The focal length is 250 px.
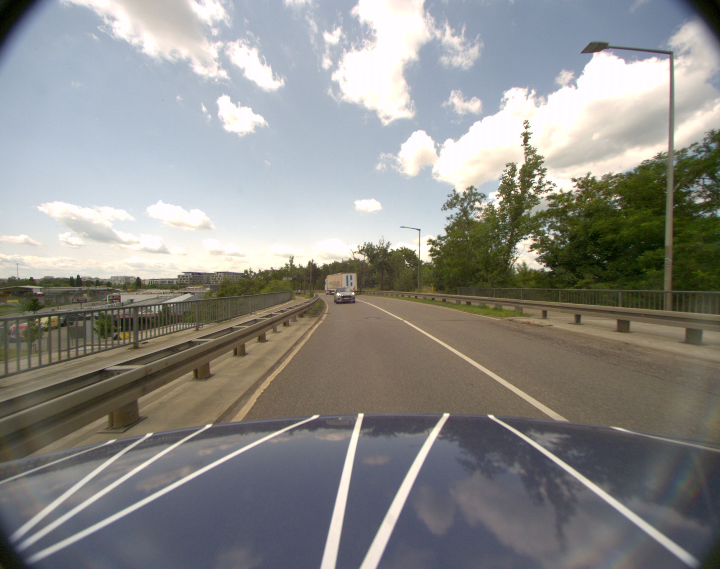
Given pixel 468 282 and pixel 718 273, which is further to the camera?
pixel 468 282

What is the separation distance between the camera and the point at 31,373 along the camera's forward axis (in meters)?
4.72

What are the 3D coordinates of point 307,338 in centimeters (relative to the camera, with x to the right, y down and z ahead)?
(-175, 166, 823)

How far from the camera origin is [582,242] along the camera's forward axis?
14201 mm

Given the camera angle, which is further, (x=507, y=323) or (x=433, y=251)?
(x=433, y=251)

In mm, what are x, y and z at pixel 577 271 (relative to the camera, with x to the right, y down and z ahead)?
(13917, -1051, 16297)

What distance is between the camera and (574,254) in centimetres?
1453

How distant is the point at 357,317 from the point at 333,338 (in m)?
5.27

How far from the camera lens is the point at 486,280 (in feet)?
67.8

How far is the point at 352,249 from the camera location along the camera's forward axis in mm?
49534

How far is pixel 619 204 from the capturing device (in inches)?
628

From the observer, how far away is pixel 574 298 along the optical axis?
513 inches

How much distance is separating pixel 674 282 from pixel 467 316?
6.53 m

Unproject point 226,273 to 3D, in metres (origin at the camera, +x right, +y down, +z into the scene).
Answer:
(-13.30, -1.33, 25.00)

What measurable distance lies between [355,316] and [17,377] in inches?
430

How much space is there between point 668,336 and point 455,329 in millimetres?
5128

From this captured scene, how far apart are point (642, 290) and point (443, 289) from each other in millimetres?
17413

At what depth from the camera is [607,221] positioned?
1340cm

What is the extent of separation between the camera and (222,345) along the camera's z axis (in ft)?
16.1

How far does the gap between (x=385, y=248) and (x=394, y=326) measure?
2783 centimetres

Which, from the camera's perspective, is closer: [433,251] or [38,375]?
[38,375]

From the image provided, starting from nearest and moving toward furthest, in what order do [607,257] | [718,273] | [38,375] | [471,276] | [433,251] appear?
[38,375], [718,273], [607,257], [471,276], [433,251]

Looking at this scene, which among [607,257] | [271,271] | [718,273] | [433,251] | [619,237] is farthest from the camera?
[271,271]
